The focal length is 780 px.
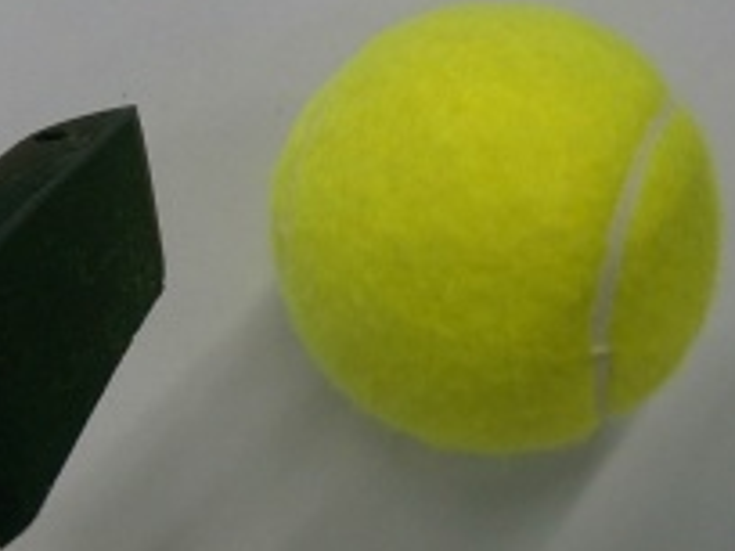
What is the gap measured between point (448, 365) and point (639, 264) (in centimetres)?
2.6

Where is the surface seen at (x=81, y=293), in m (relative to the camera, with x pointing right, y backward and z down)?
(-0.029, -0.082, 0.002)

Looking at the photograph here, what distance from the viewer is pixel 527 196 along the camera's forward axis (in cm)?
8.6

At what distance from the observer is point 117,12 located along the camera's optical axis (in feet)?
0.53

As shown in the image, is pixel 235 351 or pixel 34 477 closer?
pixel 34 477

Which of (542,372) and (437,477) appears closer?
(542,372)

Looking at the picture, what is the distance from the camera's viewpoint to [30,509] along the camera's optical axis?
0.249 feet

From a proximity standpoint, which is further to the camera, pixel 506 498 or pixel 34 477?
pixel 506 498

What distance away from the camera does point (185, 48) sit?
0.16 metres

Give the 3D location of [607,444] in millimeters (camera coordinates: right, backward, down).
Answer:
(44, -141, 31)

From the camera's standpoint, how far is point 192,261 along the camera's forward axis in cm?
14.8

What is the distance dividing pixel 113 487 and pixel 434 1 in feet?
0.38

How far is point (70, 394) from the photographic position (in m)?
0.08

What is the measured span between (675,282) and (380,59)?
47 mm

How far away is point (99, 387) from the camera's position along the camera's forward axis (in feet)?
0.28

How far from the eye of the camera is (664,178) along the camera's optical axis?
0.09m

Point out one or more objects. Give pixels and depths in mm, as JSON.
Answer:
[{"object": "ball", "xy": [495, 228], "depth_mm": 87}]

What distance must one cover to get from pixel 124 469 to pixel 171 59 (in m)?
0.08
